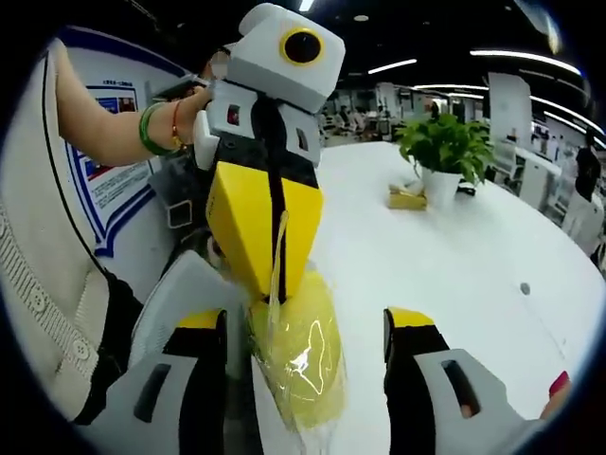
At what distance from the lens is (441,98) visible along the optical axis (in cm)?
345.5

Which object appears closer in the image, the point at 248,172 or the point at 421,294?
the point at 248,172

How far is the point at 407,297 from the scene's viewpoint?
1.085 ft

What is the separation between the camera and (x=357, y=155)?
1.274 meters

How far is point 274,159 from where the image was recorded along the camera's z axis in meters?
0.094

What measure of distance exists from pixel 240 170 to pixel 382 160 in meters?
1.215

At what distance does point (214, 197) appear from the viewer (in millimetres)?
71

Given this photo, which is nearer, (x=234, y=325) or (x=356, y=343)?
(x=356, y=343)

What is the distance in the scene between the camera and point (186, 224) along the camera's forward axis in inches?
68.63

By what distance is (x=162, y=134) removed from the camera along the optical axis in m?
0.172

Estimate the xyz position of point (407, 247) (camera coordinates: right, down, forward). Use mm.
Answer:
(256, 59, 449)

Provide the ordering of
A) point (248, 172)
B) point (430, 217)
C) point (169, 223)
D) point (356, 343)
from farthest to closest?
point (169, 223) → point (430, 217) → point (356, 343) → point (248, 172)

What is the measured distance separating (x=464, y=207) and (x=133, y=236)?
2167mm

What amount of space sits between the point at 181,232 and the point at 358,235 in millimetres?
2060

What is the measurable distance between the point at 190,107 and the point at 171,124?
1.44 inches

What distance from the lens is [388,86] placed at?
3.995 meters

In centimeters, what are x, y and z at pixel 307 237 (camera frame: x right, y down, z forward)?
(0.1, 0.5, 8.0)

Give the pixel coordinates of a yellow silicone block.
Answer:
[300,355]
